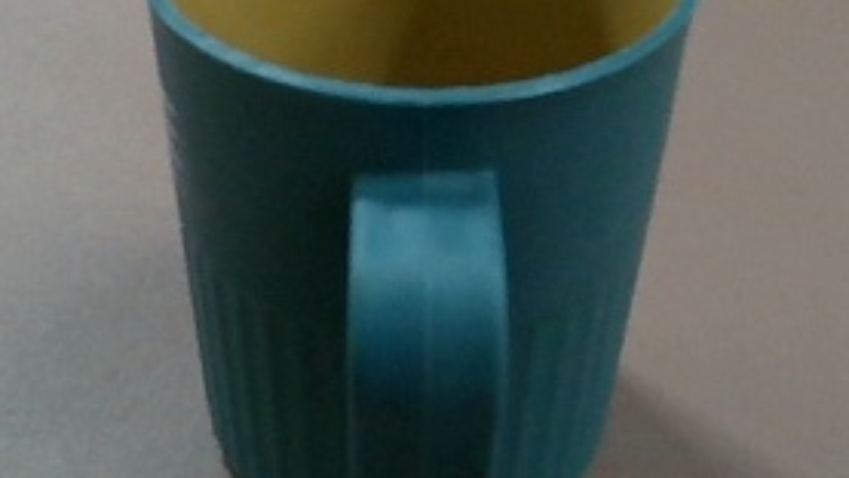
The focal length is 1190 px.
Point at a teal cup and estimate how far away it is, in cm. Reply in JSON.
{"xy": [424, 35], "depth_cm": 22.3}
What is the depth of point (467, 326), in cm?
13.3
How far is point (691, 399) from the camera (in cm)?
23.3
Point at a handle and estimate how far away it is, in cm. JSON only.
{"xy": [430, 274], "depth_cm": 13.4}
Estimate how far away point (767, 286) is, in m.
0.259
